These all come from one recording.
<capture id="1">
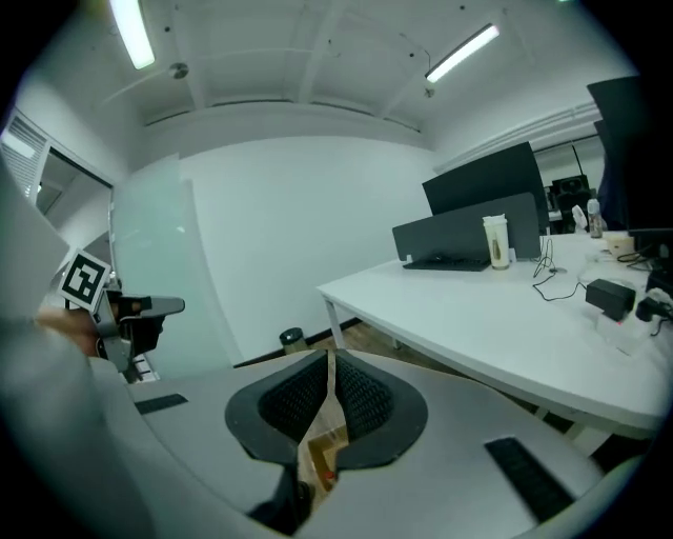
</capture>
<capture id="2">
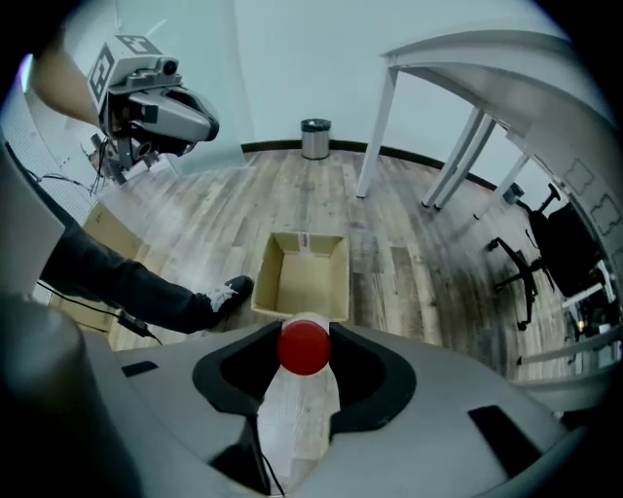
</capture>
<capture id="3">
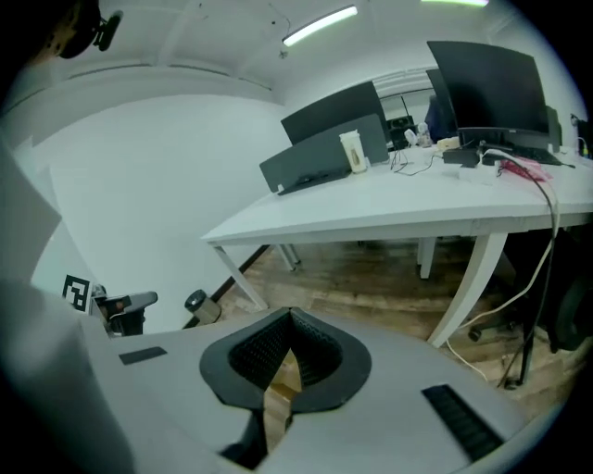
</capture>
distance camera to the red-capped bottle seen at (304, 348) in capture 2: 0.3 feet
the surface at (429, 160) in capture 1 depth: 8.3 feet
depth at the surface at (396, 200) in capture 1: 7.1 feet
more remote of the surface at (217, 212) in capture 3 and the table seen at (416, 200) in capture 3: The surface at (217, 212) in capture 3
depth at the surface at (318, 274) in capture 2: 2.0 feet
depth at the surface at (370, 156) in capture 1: 6.6 feet
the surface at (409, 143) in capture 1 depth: 7.8 feet
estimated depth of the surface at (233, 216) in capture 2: 2.6 feet
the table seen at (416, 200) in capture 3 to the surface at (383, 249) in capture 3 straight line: 3.6 feet
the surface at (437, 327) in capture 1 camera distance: 1.0 feet
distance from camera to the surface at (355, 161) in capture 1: 6.3 feet
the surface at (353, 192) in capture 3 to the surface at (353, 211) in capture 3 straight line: 0.5 feet
